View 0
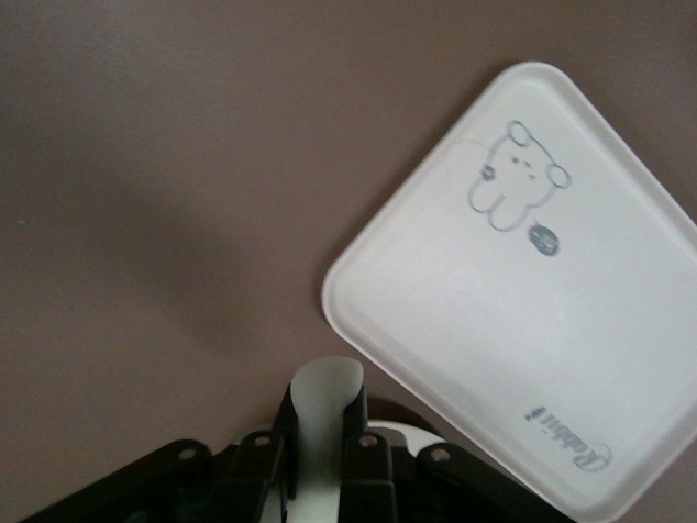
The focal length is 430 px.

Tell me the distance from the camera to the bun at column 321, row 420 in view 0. 5.2 inches
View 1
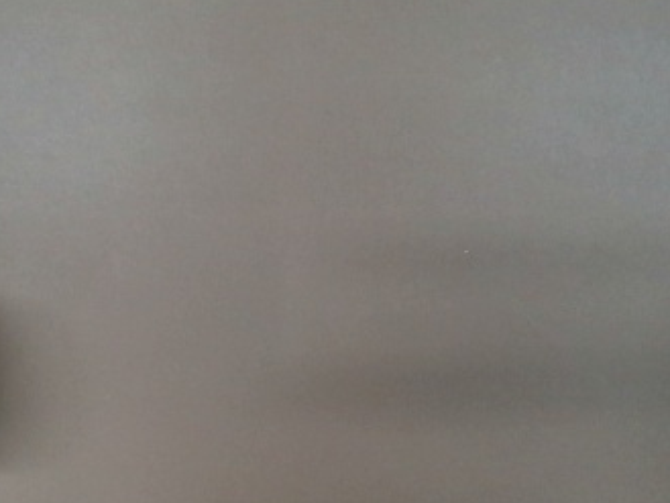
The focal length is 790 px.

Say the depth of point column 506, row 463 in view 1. 24.6 inches
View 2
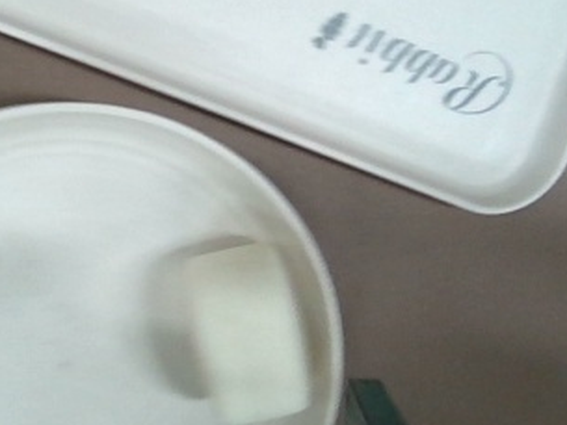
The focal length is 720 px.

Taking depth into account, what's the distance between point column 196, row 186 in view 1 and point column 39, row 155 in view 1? 4.5 inches
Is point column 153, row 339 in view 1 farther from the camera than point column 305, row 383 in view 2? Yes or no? Yes
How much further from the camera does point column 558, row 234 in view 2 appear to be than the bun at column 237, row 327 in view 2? 2.7 inches
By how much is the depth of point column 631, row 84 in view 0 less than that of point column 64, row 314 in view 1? 10.9 inches
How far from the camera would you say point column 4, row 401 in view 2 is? 10.1 inches
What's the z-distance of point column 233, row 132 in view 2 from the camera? 10.6 inches
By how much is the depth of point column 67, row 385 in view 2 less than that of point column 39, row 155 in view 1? 11.4 inches
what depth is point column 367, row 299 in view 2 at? 11.9 inches
